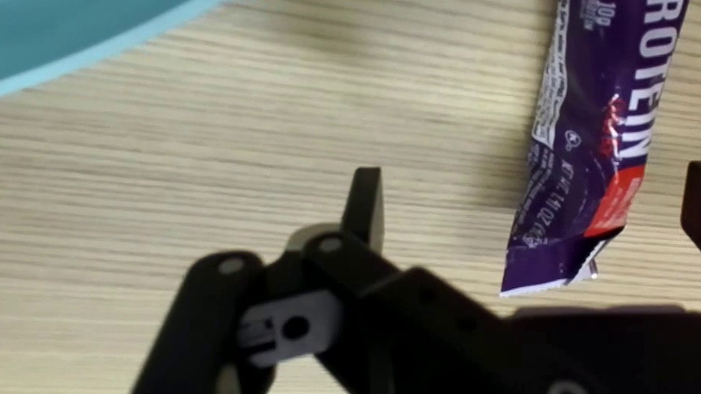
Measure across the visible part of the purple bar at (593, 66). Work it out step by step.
Actual size ≈ 3.4 cm
Edges: (548, 53), (662, 87)
Size in the image = sqrt((662 - 548)^2 + (87 - 53)^2) = 119 px
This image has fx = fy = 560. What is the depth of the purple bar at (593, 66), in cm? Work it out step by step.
Depth = focal length * actual size / size in the image = 560 * 3.4 / 119 = 16.0 cm
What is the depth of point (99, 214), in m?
0.192
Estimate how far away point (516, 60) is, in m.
0.182
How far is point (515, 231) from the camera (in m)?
0.191
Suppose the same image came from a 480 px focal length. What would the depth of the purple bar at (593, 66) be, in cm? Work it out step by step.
Depth = focal length * actual size / size in the image = 480 * 3.4 / 119 = 13.7 cm
